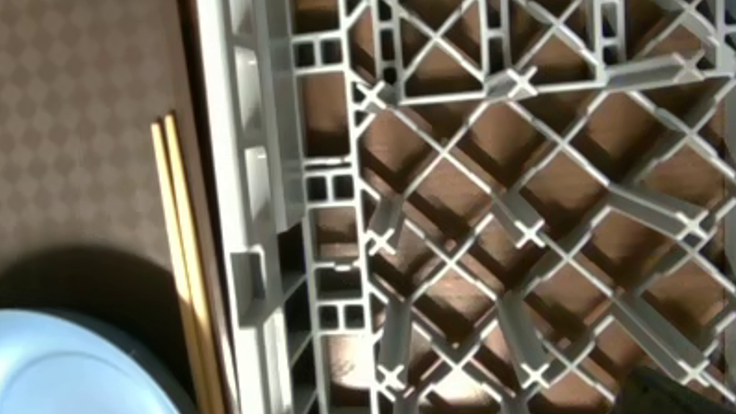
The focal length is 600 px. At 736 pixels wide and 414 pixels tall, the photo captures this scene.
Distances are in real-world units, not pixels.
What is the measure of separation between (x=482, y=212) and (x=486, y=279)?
0.113 feet

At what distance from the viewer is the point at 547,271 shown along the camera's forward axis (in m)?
0.296

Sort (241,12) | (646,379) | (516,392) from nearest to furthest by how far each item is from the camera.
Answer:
(646,379)
(241,12)
(516,392)

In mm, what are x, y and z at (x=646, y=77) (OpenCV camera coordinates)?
(103, -49, 235)

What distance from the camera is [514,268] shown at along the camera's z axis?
31.2cm

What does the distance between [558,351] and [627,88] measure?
4.93 inches

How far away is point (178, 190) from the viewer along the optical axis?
31.7 cm

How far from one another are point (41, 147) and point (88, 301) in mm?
93

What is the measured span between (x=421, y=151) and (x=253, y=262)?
112 mm

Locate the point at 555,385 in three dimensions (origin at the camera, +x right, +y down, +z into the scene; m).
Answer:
(0.094, 0.091, 0.317)

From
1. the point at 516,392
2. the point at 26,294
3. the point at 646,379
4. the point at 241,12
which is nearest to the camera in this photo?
the point at 646,379

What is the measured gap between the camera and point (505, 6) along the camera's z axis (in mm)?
281

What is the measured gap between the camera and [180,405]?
30.1cm

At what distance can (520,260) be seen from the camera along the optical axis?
31.2 cm

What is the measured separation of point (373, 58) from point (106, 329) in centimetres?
19.7

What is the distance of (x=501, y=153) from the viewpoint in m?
0.305

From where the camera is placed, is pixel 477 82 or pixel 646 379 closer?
pixel 646 379

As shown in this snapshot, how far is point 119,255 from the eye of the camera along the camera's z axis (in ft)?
1.092

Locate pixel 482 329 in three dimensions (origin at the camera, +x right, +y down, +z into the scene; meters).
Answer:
(0.056, 0.061, 0.308)

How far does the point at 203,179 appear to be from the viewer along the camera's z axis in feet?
1.041

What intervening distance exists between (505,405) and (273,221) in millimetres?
152

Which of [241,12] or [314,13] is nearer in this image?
[241,12]
